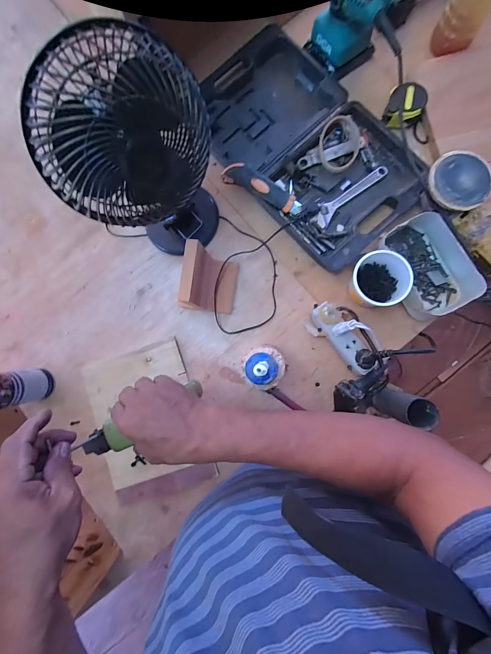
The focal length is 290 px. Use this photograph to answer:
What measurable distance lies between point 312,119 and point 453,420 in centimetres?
127.7

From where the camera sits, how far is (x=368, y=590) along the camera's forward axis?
0.183m

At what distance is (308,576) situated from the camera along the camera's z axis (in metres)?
0.199

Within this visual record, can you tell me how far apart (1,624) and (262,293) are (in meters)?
0.510

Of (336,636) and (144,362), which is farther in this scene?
(144,362)

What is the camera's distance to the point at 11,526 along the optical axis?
0.235 metres

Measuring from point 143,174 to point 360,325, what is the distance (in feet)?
1.278

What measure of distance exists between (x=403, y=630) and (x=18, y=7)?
1172 millimetres

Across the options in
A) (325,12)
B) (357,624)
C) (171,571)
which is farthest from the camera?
(325,12)

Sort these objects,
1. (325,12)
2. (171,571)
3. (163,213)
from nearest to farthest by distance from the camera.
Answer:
(171,571)
(163,213)
(325,12)

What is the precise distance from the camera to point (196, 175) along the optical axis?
15.99 inches

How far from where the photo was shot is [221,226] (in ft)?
1.925

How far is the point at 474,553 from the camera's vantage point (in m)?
0.177

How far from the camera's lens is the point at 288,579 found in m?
0.203

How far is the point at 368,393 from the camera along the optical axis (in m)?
0.548

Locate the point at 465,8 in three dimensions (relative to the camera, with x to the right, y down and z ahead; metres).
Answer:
(0.392, -0.570, 0.514)

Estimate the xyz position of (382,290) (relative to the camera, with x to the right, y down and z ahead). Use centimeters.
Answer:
(24.6, -6.5, 51.6)

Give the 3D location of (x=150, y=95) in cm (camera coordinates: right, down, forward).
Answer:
(-9.8, -24.1, 29.9)

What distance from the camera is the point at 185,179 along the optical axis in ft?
1.307

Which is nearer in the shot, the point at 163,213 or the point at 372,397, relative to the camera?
the point at 163,213

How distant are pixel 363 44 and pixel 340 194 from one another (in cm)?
29.4

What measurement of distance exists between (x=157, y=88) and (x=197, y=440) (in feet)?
1.225

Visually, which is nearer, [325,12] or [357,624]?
[357,624]
